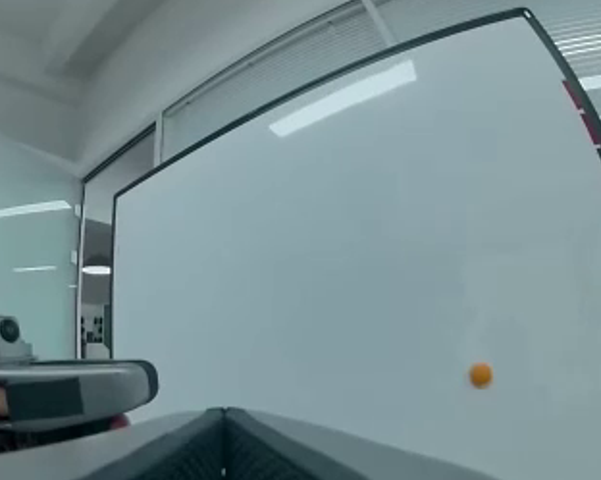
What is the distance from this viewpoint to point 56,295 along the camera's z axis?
136.4 cm

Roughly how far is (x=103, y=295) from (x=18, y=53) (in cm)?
214.6

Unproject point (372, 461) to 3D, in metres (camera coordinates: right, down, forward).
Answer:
(0.022, 0.058, 0.067)

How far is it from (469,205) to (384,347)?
0.250 m

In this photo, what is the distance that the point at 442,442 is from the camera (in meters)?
0.375

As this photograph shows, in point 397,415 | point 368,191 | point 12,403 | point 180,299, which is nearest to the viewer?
point 12,403

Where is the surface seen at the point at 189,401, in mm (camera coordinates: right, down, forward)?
(-241, 377, 577)

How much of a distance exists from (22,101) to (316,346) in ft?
8.658

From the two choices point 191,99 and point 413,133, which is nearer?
point 413,133

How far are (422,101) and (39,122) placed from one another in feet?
8.254

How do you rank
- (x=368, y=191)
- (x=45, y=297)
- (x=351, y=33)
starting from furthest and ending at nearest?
(x=45, y=297) > (x=351, y=33) > (x=368, y=191)

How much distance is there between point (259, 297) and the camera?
55.9cm

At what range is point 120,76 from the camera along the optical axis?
5.640ft

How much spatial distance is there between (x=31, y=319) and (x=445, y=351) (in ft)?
6.388

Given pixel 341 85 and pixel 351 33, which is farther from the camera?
pixel 351 33

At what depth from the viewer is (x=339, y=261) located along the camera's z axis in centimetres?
50.7

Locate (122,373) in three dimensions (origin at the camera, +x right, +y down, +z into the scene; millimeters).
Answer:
(-92, 71, 125)

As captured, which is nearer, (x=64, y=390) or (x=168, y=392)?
(x=64, y=390)

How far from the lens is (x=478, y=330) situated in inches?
15.61

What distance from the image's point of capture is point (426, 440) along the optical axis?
15.13 inches

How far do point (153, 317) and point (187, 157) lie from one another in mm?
442

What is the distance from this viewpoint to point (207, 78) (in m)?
1.259

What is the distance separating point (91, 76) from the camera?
6.497 ft
